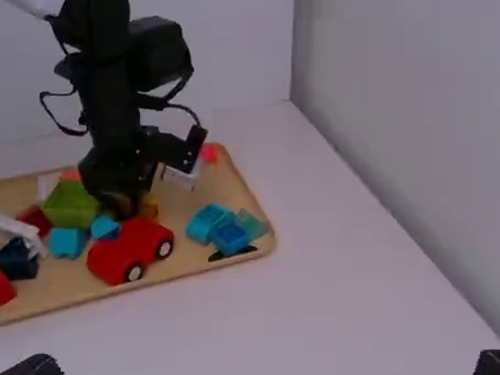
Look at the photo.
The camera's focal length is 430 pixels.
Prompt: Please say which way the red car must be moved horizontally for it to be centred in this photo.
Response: Right.

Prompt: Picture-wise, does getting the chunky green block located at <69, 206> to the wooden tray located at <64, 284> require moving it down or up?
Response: Down.

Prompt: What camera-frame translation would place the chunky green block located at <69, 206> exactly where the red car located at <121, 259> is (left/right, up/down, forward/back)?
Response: 0.078 m right, 0.059 m down and 0.045 m back.

